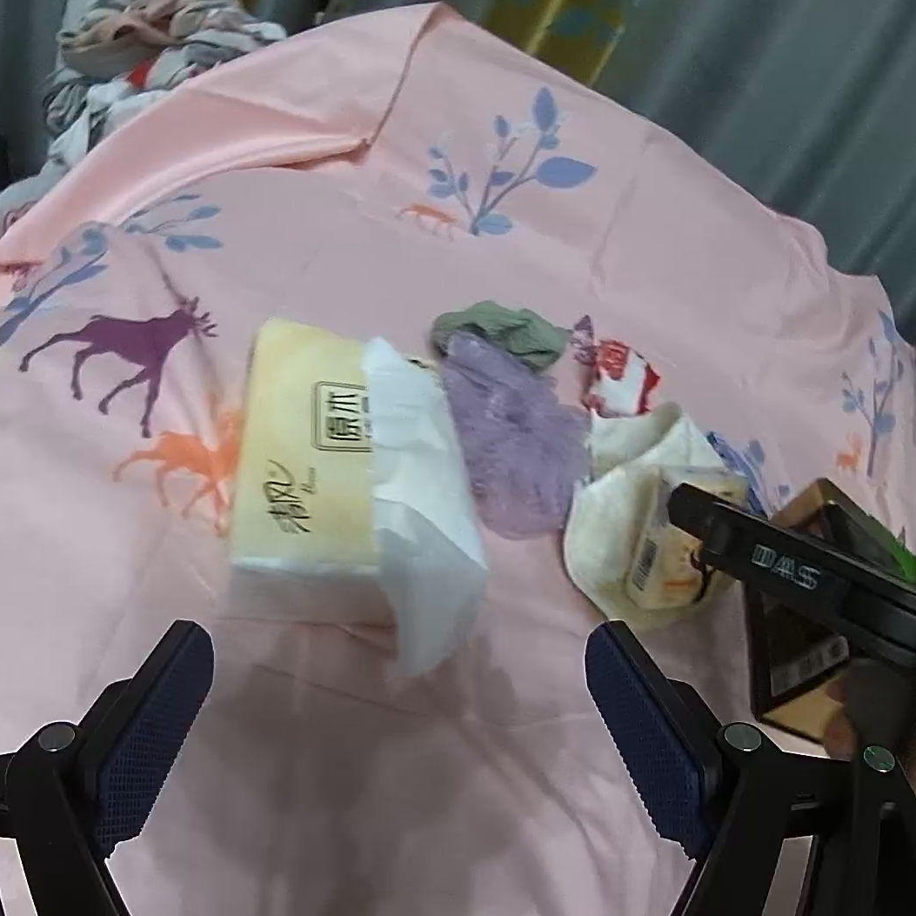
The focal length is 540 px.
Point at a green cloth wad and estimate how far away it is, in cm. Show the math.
Location: (507, 330)
Edge pixels: (434, 322), (567, 347)
Apparent size = sqrt((567 - 434)^2 + (347 - 322)^2) = 135 px
Real size: about 8.1 cm
Depth = focal length * real size / apparent size = 540 * 8.1 / 135 = 32.4 cm
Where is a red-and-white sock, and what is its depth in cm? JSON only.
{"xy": [620, 377], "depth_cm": 35.6}
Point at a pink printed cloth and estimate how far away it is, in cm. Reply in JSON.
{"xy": [320, 799], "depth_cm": 16.2}
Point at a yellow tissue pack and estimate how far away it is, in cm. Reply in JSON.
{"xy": [303, 460], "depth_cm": 18.3}
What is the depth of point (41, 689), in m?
0.14
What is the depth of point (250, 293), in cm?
30.6
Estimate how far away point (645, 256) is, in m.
0.50
